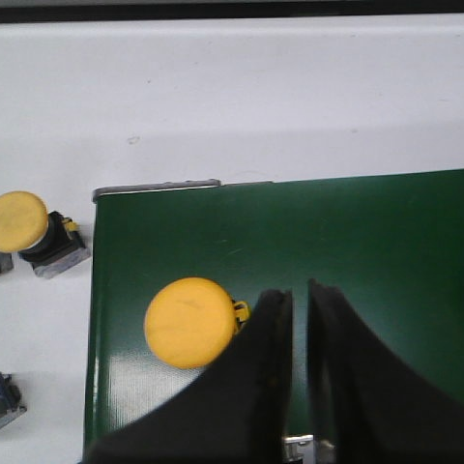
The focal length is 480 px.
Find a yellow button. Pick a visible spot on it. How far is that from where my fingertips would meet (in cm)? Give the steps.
Where the fingertips would meet: at (296, 347), depth ≈ 11.6 cm
Yellow button: at (17, 215), depth ≈ 28.4 cm
Forward = object depth - fingertip depth = 28.4 - 11.6 = 16.8 cm
Right of the fingertips ≈ -16.5 cm
Down from the fingertips ≈ -3.1 cm
Straight-line distance = √(forward² + right² + down²) = √(16.8² + (-16.5)² + (-3.1)²) = 23.8 cm
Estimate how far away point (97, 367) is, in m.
0.27
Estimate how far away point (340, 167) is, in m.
0.39
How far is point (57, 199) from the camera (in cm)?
36.4
